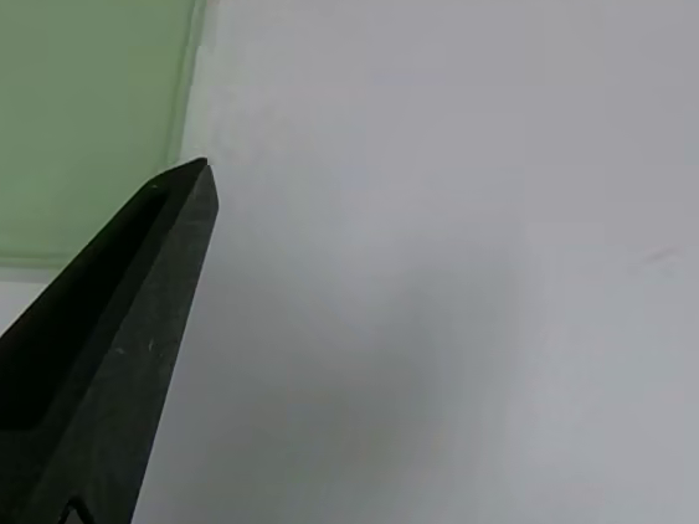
The camera sees point (328, 414) at a depth of thirty centimetres.
The estimated depth of point (333, 116) from the camera is thirty-four centimetres.
Point (147, 288) appears at a camera distance of ten centimetres.
The Euclidean distance from point (328, 414) to point (450, 414) measures four centimetres.
